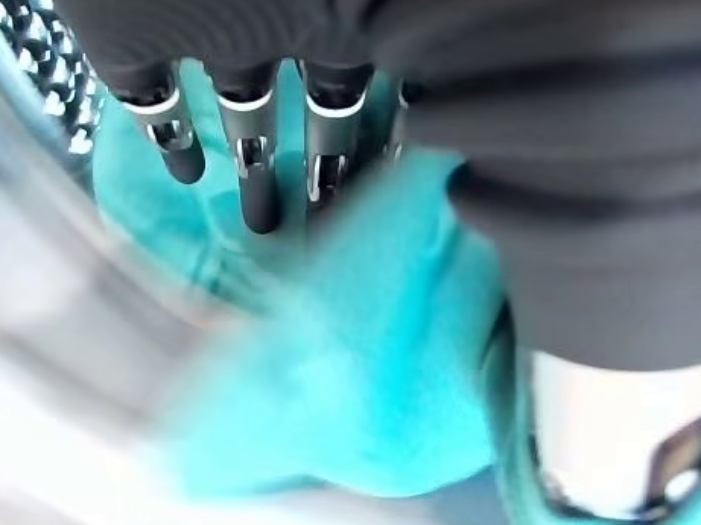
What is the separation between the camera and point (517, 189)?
7.0 cm

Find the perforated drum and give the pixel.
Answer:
(26,23)

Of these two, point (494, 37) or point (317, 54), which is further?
point (317, 54)

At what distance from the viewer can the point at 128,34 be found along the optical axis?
7.8 cm

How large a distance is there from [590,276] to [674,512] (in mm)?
57

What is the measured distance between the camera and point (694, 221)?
0.07m

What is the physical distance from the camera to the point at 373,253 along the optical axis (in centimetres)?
11.1

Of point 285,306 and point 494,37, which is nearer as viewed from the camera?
point 494,37

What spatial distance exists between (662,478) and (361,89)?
0.316 feet

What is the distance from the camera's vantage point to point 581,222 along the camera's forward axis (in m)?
0.07

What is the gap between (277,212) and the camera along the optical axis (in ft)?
0.46

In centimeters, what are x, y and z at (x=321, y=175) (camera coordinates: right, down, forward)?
(-0.8, -2.2, 12.7)

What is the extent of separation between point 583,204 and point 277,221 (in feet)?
0.30

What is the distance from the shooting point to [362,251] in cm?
11.3

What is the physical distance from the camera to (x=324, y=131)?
0.12 metres

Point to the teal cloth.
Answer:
[376,341]

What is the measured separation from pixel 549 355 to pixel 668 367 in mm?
17

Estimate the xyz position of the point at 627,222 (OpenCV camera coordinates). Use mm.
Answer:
(34, -5, 62)

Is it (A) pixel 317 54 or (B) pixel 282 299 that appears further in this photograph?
(B) pixel 282 299
